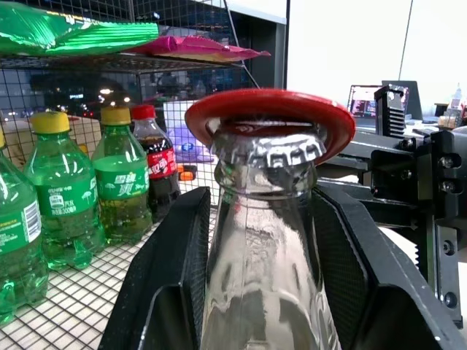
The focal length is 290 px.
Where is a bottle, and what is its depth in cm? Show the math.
Location: (59, 169)
Edges: (44, 112), (83, 267)
Span in the image = √((83 − 44)² + (267 − 112)²) = 160 px
Actual span ≈ 16.0 cm
Depth = focal length × actual span / span in the image = 290 × 16.0 / 160 = 29.0 cm
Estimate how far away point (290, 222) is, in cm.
8.0
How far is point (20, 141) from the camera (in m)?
0.353
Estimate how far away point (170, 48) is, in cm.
20.6
